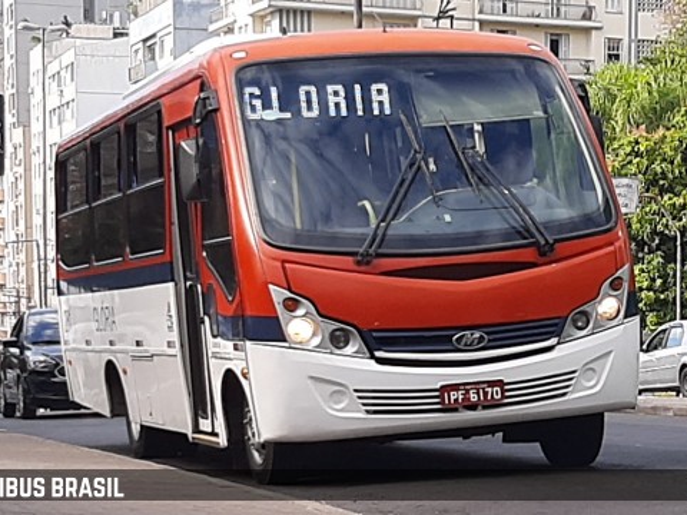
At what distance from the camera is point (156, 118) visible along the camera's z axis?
47.9 ft

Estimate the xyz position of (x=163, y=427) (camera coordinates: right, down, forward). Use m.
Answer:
(-1.46, 1.38, 15.10)

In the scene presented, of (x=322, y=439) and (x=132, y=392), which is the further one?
(x=132, y=392)

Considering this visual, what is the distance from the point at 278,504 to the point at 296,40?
3423mm

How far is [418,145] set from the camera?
12.2m

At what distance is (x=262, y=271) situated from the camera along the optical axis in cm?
1182

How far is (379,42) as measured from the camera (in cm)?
1276

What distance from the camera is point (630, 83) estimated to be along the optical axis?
165 ft

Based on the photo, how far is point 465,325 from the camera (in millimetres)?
11703

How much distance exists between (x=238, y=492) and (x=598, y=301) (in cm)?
265

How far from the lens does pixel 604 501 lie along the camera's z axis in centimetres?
1070

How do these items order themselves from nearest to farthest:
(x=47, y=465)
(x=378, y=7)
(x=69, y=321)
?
(x=47, y=465) < (x=69, y=321) < (x=378, y=7)

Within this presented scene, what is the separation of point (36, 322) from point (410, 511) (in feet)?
67.9

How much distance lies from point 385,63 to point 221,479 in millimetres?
3343

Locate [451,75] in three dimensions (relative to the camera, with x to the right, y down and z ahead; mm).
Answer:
(733, -1238, 12586)

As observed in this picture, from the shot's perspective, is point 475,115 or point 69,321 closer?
point 475,115

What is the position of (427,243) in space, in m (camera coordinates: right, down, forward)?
(0.53, -0.09, 11.80)

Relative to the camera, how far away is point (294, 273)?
38.5ft

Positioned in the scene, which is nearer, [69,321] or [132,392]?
[132,392]

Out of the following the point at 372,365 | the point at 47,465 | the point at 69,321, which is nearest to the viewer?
the point at 372,365

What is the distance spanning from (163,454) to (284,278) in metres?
5.61

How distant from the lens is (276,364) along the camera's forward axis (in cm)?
1176

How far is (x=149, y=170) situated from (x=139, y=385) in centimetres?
211
